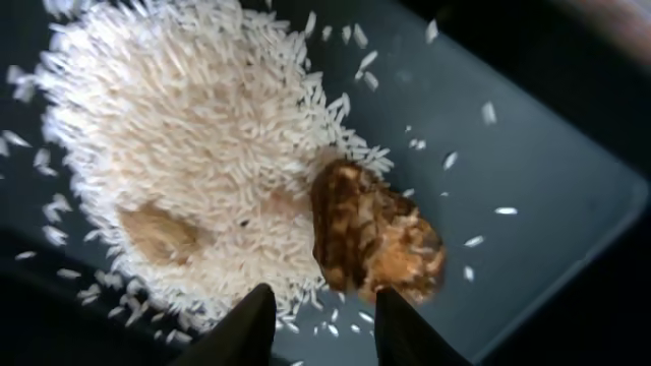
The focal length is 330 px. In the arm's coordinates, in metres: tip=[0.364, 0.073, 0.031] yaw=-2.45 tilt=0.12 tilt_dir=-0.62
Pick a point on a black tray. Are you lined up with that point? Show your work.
Black tray: pixel (550, 174)
Going straight down, the gripper lands at: (327, 243)
Error right in the image ≈ 0.077 m
Error up in the image ≈ 0.029 m
Image right, in the arm's axes = (cos(yaw), sin(yaw)) = (cos(-2.45), sin(-2.45)) = (-0.770, -0.638)
Image up, in the arm's axes = (-sin(yaw), cos(yaw)) = (0.638, -0.770)
Move = error right · image right + error up · image up = 0.077 · (-0.770, -0.638) + 0.029 · (0.638, -0.770) = (-0.041, -0.071) m
Goal = tip + move = (0.364, 0.073) + (-0.041, -0.071) = (0.323, 0.002) m
Length of the move = √((-0.041)² + (-0.071)²) = 0.082 m
Lined up (within 0.02 m)? 0.082 ≥ 0.02, so no
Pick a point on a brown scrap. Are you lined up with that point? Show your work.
Brown scrap: pixel (371, 234)
Going straight down, the gripper lands at: (327, 243)
Error right in the image ≈ 0.014 m
Error up in the image ≈ 0.018 m
Image right, in the arm's axes = (cos(yaw), sin(yaw)) = (cos(-2.45), sin(-2.45)) = (-0.770, -0.638)
Image up, in the arm's axes = (-sin(yaw), cos(yaw)) = (0.638, -0.770)
Move = error right · image right + error up · image up = 0.014 · (-0.770, -0.638) + 0.018 · (0.638, -0.770) = (0.001, -0.023) m
Goal = tip + move = (0.364, 0.073) + (0.001, -0.023) = (0.365, 0.050) m
Length of the move = √(0.001² + (-0.023)²) = 0.023 m
Lined up (within 0.02 m)? 0.023 ≥ 0.02, so no
